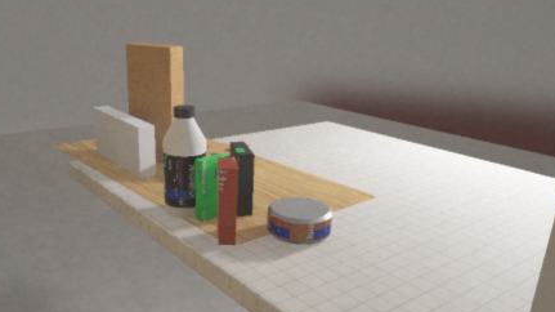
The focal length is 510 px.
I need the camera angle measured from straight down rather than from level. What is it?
74°
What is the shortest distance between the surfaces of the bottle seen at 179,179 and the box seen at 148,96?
0.19 m
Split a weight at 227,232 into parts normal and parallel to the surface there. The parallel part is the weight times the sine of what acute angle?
90°
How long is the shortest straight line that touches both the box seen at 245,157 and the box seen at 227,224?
0.05 m
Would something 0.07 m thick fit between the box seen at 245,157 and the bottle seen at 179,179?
No
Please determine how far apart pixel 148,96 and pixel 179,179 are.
0.29 m
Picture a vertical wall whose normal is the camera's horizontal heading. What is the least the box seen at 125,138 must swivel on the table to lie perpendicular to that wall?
41°
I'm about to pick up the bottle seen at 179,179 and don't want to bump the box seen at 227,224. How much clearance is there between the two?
0.05 m
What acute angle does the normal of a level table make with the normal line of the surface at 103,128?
90°
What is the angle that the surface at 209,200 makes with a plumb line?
0°
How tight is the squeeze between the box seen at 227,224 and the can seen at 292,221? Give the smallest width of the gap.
0.04 m
